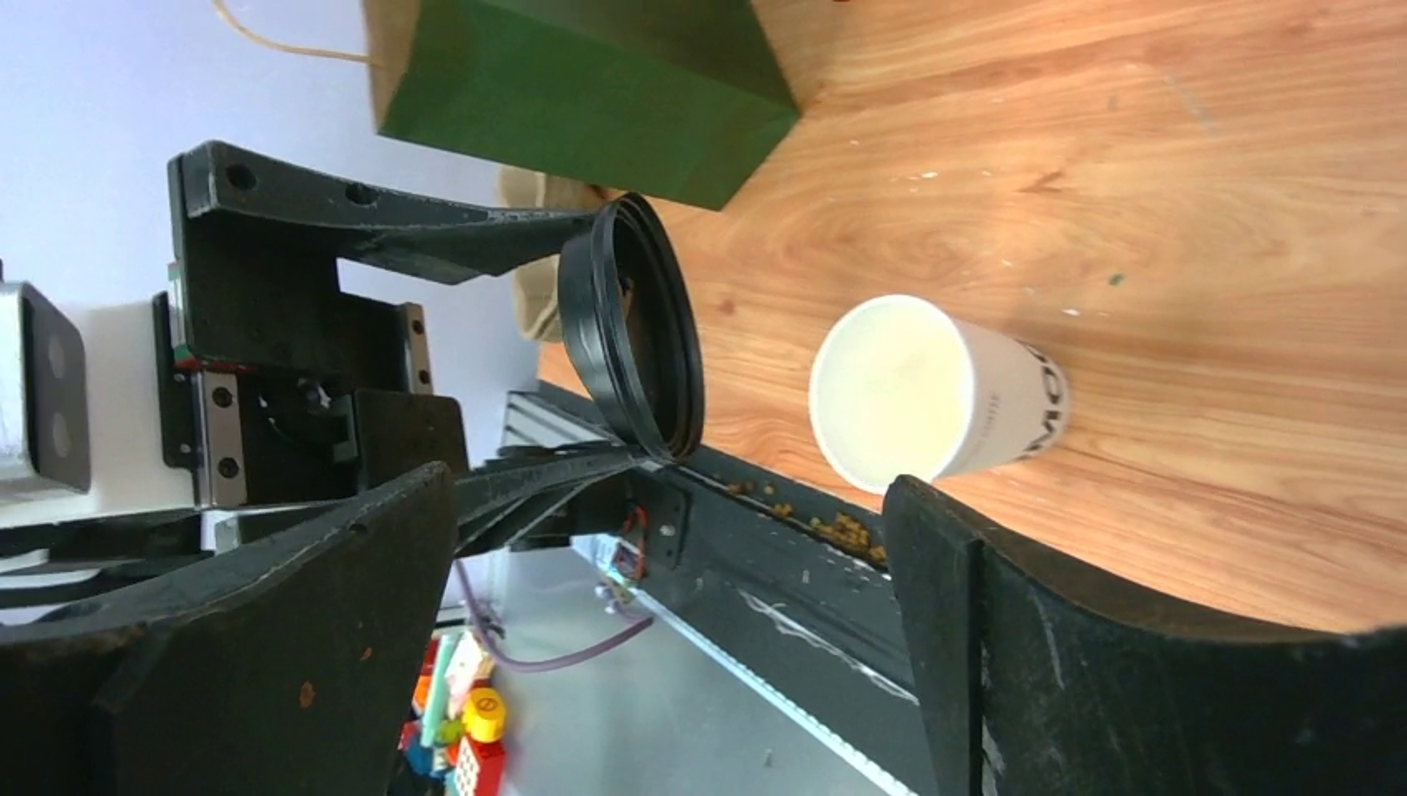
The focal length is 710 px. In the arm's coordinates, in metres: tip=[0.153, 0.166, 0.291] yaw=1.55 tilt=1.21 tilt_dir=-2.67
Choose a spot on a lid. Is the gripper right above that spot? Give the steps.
Lid: at (632, 349)
Going straight down, the gripper lands at: (1173, 467)
Offset right in the image ≈ -0.056 m
Offset up in the image ≈ 0.038 m
Image right, in the arm's axes = (cos(yaw), sin(yaw)) = (cos(1.55), sin(1.55)) = (0.021, 1.000)
Image up, in the arm's axes = (-sin(yaw), cos(yaw)) = (-1.000, 0.021)
Move = offset right × image right + offset up × image up = -0.056 × (0.021, 1.000) + 0.038 × (-1.000, 0.021) = (-0.039, -0.055) m
Goal = tip + move = (0.153, 0.166) + (-0.039, -0.055) = (0.114, 0.111) m
Distance to move = √((-0.039)² + (-0.055)²) = 0.067 m
Lined up (within 0.02 m)? 0.067 ≥ 0.02, so no
